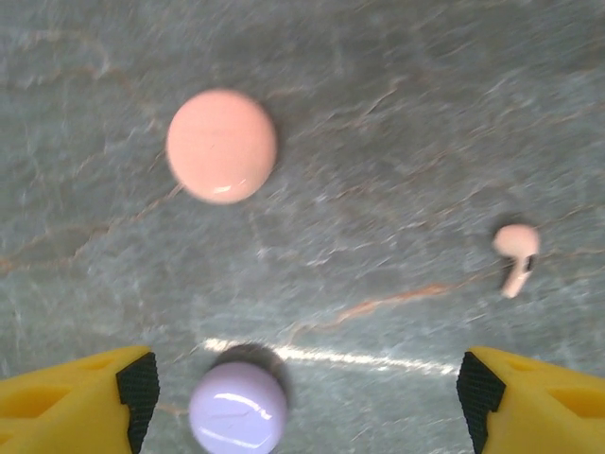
(1) Let me know the depth of the spot at column 60, row 316. [meters]
Solution: 0.206 meters
(2) what is distance of the spot at column 218, row 140 to the camera
[meters]
Solution: 0.157 meters
(3) how far is the pink case at column 222, row 144 from the lilac case at column 237, row 411 in real life
[meters]
Solution: 0.125 meters
(4) If I'm looking through this camera, how far away is the lilac case at column 237, row 411 (meters)?
Solution: 0.175 meters
(5) Please estimate how far the spot at column 60, row 316 lies from the pink earbud at column 517, row 248. [meters]
Solution: 0.237 meters
(6) which of the spot at column 94, row 252 and the pink earbud at column 517, row 248 does the camera see from farther away
Solution: the spot at column 94, row 252
